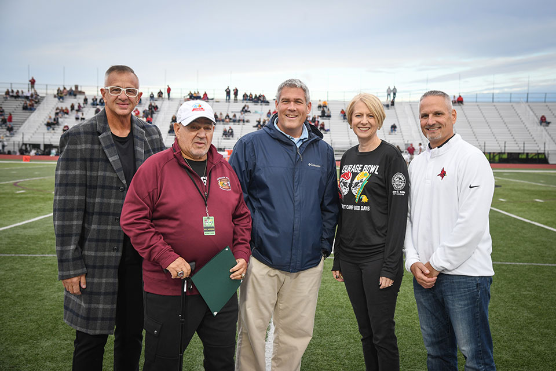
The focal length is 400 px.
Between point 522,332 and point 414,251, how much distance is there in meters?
2.07

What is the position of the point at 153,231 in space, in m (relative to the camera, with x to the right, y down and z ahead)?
(-0.62, 0.23, 2.02)

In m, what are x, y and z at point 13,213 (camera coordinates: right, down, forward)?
(-5.81, 0.60, 8.80)

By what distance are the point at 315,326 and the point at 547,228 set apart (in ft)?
21.7

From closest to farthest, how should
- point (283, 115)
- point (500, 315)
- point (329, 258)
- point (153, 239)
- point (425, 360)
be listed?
point (153, 239) < point (283, 115) < point (425, 360) < point (500, 315) < point (329, 258)

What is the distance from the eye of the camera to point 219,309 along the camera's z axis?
213 cm

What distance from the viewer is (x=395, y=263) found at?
7.72 feet

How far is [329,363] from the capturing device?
3.10 metres

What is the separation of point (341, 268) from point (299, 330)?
1.71 feet

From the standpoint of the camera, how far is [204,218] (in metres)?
2.10

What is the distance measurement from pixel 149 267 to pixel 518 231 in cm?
773

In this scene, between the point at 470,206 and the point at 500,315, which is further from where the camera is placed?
the point at 500,315

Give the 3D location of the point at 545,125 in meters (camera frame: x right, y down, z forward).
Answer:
(24.47, -5.49, 36.69)

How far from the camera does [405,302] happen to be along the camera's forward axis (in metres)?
4.37

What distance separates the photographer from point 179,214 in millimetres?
2053

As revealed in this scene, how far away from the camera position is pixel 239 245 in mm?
2287

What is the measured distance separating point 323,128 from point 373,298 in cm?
3499

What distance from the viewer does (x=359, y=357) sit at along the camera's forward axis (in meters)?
3.17

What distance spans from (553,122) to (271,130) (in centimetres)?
4389

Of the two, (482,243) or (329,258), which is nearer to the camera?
(482,243)

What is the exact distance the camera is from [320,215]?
2.63 metres

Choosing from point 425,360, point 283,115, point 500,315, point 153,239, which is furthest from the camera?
point 500,315

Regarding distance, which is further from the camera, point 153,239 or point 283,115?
point 283,115
